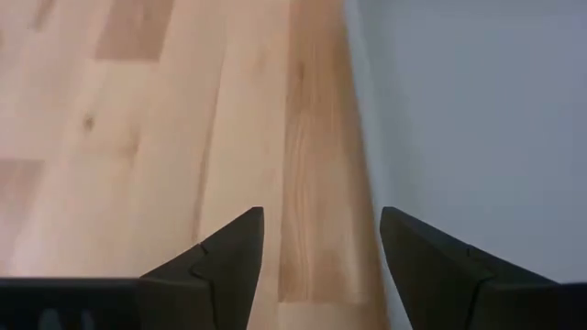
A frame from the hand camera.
What is the depth value of the spot at pixel (69, 260)? Roughly is fine. Use a full sentence.
=> The depth at the spot at pixel (69, 260) is 15 centimetres.
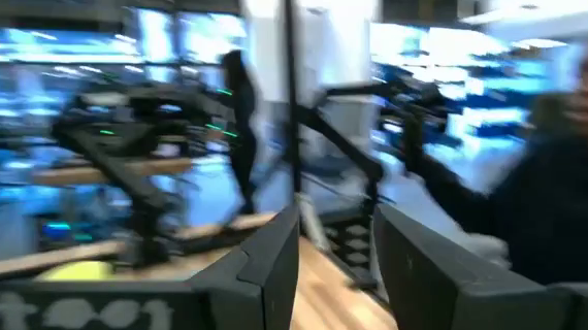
What is the depth value of the spot at pixel (404, 253)? Roughly is fine. Use a full sentence.
=> The depth at the spot at pixel (404, 253) is 8 centimetres.
